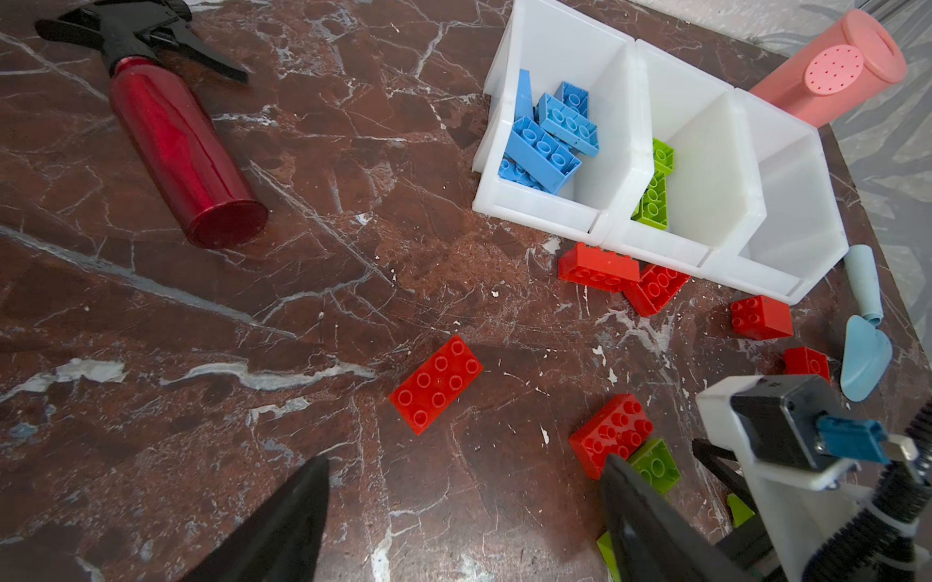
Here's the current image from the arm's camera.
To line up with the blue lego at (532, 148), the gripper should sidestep right.
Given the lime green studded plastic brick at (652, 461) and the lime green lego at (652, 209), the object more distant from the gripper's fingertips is the lime green lego.
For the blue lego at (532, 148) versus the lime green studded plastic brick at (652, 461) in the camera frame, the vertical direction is up.
